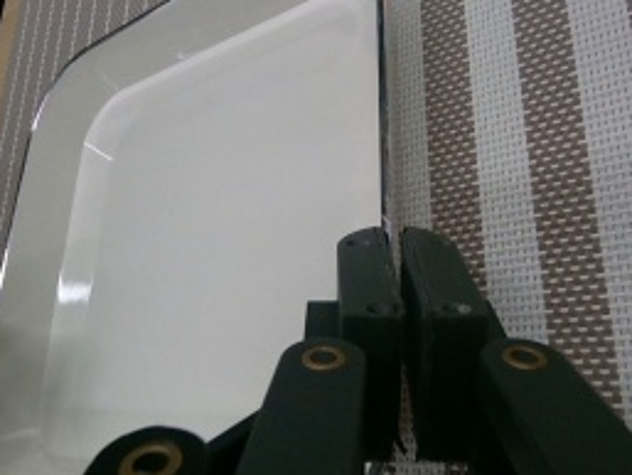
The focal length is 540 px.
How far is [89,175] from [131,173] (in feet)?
0.081

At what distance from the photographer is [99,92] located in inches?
8.26

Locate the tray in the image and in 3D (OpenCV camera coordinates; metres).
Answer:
(200, 220), at (-0.035, -0.005, 0.166)

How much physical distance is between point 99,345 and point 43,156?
0.245ft

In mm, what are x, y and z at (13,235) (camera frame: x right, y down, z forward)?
(-104, -1, 190)

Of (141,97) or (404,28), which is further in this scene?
(141,97)

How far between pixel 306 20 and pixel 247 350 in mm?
97

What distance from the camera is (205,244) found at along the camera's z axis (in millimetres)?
162

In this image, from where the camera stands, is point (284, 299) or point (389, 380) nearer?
point (389, 380)

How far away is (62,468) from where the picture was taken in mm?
171

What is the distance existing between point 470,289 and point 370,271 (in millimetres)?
16

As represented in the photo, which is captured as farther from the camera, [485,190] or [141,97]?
[141,97]

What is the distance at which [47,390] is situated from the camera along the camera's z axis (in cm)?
18.7

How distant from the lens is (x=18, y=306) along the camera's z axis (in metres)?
0.186

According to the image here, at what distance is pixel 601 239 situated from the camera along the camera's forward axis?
9.8cm

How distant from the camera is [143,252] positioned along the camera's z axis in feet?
0.587

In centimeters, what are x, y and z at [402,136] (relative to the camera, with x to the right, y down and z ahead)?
(2.1, -2.5, 13.0)

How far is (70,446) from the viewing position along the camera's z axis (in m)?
0.174
